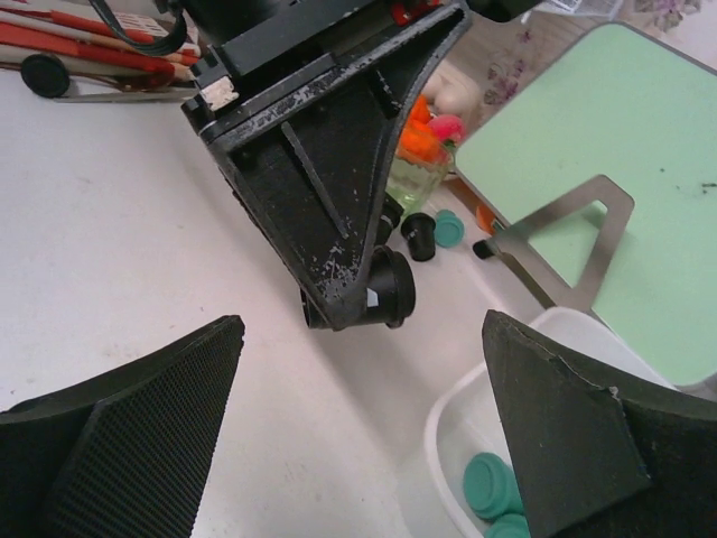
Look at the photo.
Hey, which is nearer the camera, the surface at (550,272) or the surface at (447,33)? Answer: The surface at (447,33).
Find the distance between the surface at (506,191) and the surface at (306,49). Answer: 15.5 inches or so.
Order the surface at (306,49) and the surface at (43,228) by distance to the camera: which is closest? Answer: It's the surface at (306,49).
Can you tell how far the surface at (506,191) is from the camera? Answer: Roughly 19.1 inches.
Could you estimate how far the surface at (317,339) is from the camera? Answer: About 12.9 inches from the camera.
Estimate how far from the lens the surface at (527,142) is. Answer: The camera is 19.3 inches from the surface at (527,142).
Can you estimate how far the surface at (527,142) is from the surface at (43,228)? Answer: It's about 18.2 inches.
The surface at (550,272) is how far from the surface at (317,339)? Answer: About 9.9 inches.
